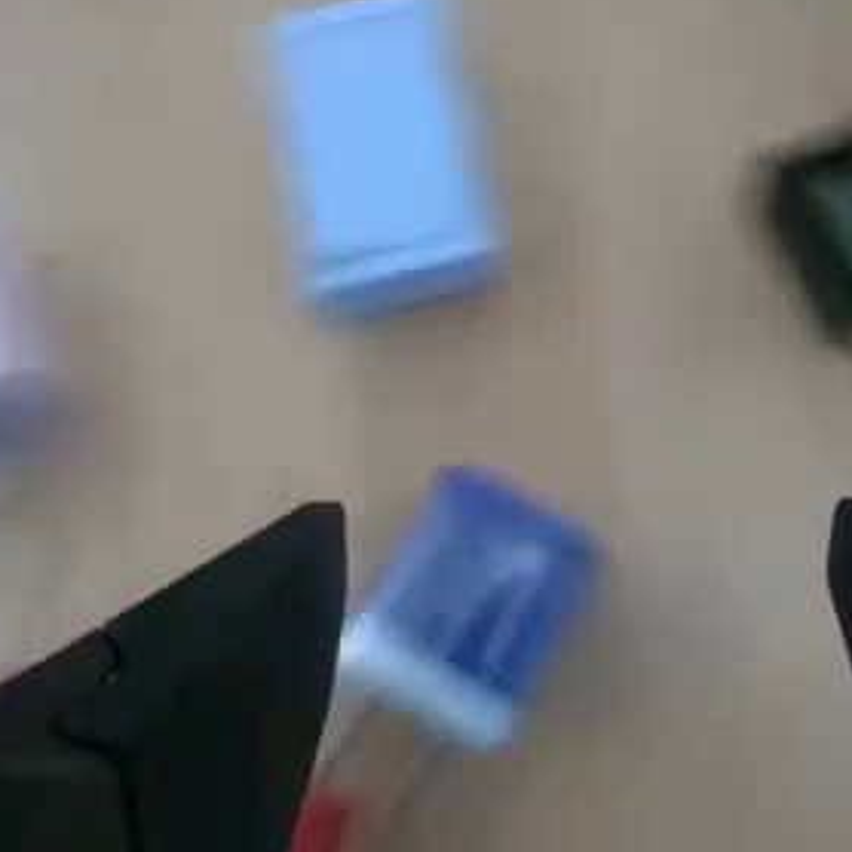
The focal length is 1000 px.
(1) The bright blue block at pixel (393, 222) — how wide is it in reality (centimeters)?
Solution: 3.7
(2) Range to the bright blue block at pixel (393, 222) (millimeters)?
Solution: 182
